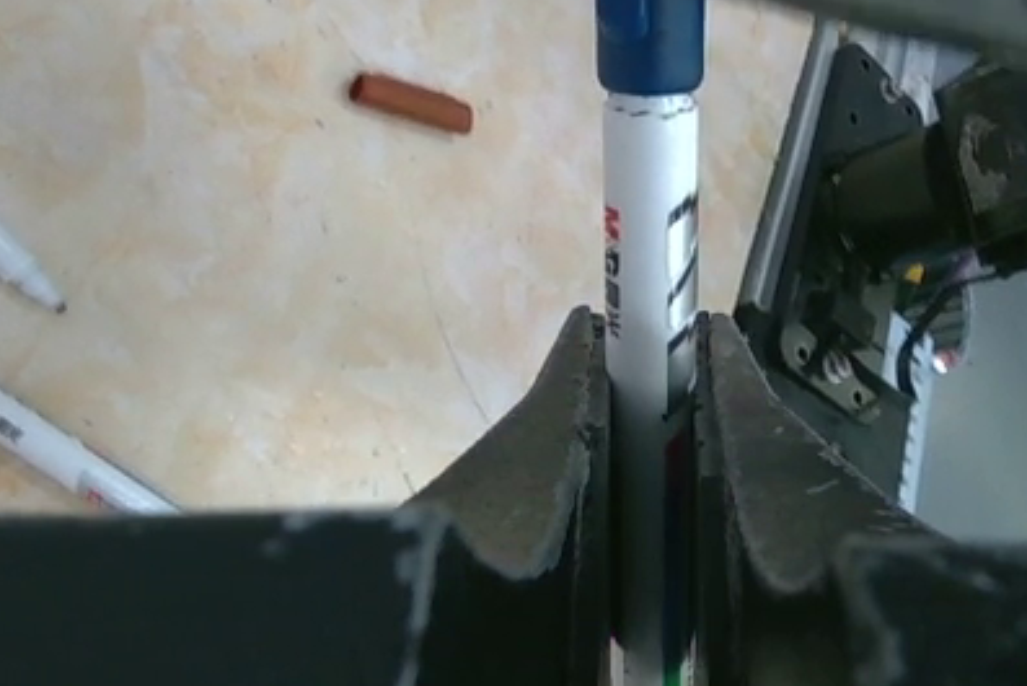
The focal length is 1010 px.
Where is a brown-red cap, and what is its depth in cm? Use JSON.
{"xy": [410, 104], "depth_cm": 33.7}
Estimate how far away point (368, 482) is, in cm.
30.1
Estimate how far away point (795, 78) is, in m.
0.515
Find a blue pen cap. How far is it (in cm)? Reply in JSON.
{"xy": [648, 32], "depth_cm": 9.5}
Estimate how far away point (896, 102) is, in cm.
55.2
